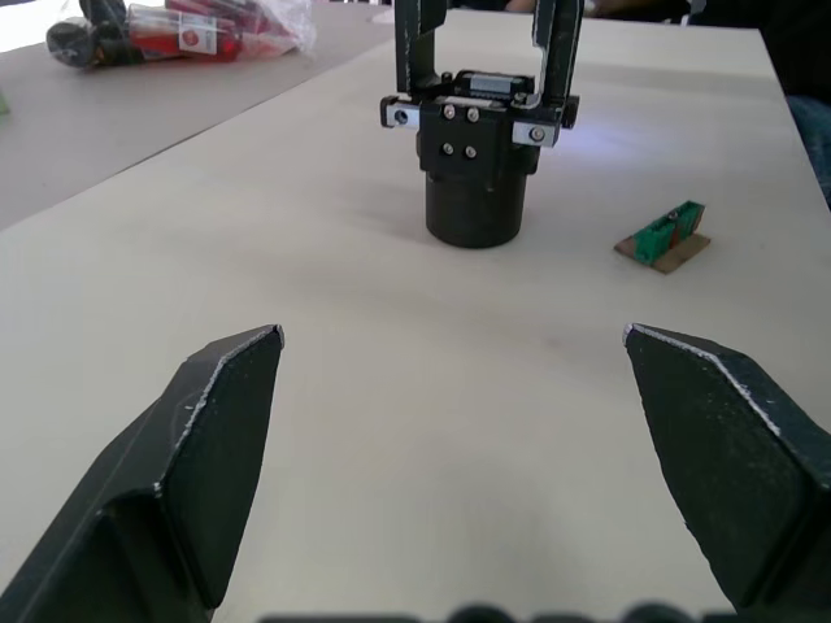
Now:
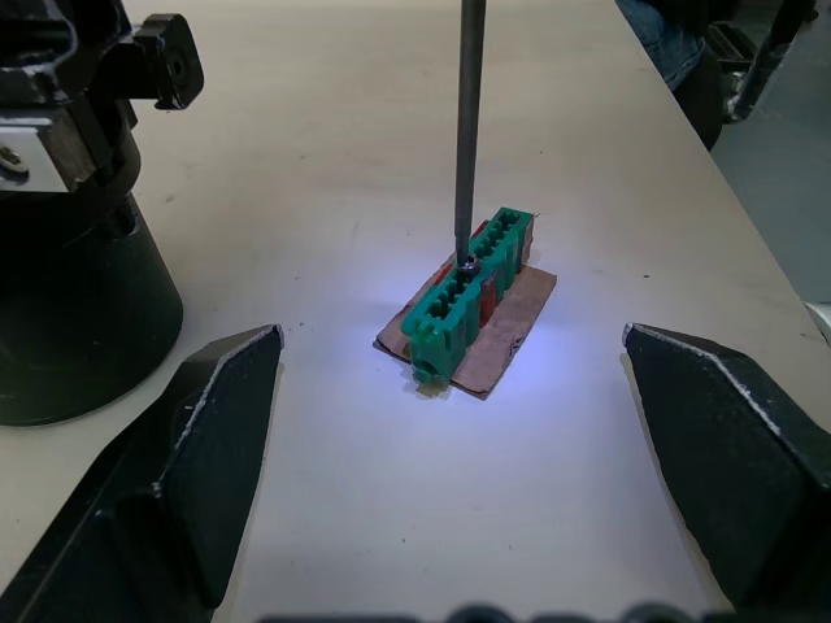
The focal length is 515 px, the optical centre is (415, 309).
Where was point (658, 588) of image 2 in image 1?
[739, 343]
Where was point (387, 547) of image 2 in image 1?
[619, 313]
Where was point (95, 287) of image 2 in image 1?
[513, 194]
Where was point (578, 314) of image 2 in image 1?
[719, 257]
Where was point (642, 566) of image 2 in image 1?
[733, 337]
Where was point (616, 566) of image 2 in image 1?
[721, 335]
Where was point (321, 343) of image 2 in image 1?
[584, 247]
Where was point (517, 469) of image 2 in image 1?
[679, 302]
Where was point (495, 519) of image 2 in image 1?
[667, 314]
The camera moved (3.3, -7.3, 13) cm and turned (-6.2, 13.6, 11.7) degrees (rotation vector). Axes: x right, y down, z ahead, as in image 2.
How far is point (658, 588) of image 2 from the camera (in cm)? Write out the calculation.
Same point in image 1: (739, 343)
Lens distortion: small
With the camera's turn undone = (739, 343) rotated by (6.2, -13.6, -11.7) degrees = (585, 239)
Disparity in y = 239 - 588 = -349 px
Pixels from centre = 239 - 309 = -70 px
Depth = (focal length * move down - pixels from centre * move ahead) / disparity = (515 * (-7.3) - (-70) * 13) / (-349) = (-3759.5 - (-910)) / (-349) = -2849.5 / (-349) = 8.2 cm
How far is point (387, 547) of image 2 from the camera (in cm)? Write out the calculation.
Same point in image 1: (619, 313)
Lens distortion: small
With the camera's turn undone = (619, 313) rotated by (6.2, -13.6, -11.7) degrees = (481, 231)
Disparity in y = 231 - 547 = -316 px
Pixels from centre = 231 - 309 = -78 px
Depth = (focal length * move down - pixels from centre * move ahead) / disparity = (515 * (-7.3) - (-78) * 13) / (-316) = (-3759.5 - (-1014)) / (-316) = -2745.5 / (-316) = 8.7 cm
